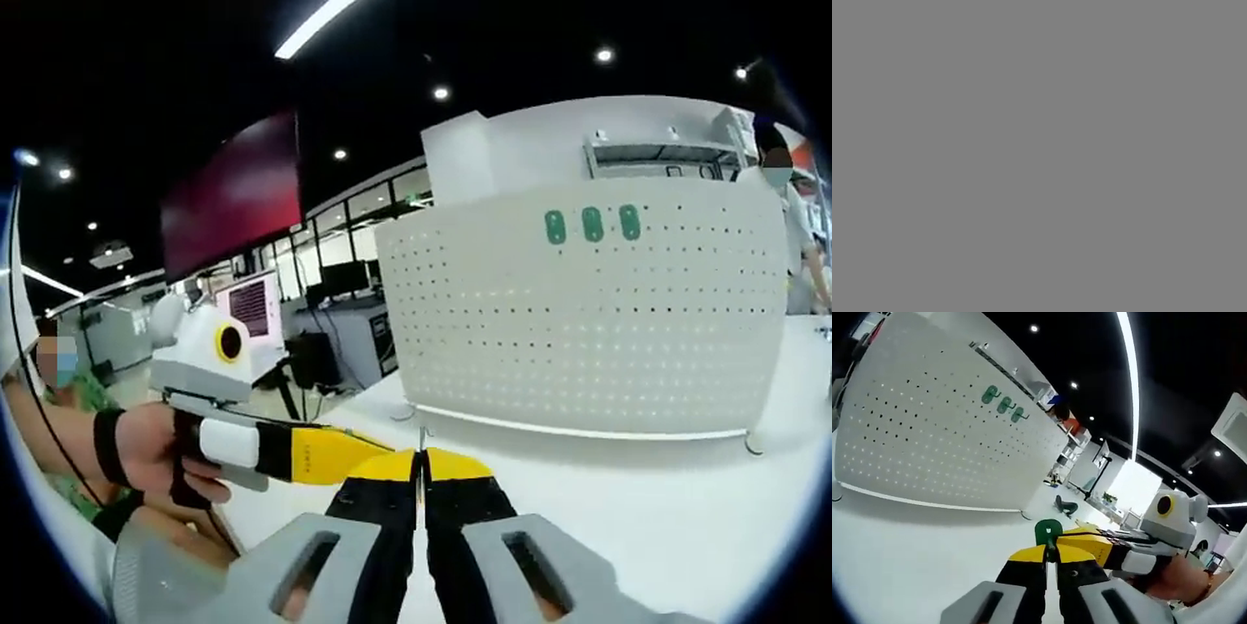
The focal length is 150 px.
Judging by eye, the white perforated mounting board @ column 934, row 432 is 265 mm from the camera.
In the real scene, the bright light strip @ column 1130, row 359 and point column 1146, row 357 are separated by 571 mm, point to point.
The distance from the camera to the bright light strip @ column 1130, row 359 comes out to 1272 mm.
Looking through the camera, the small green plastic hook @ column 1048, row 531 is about 125 mm away.
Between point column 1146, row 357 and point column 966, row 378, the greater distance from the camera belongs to point column 1146, row 357.
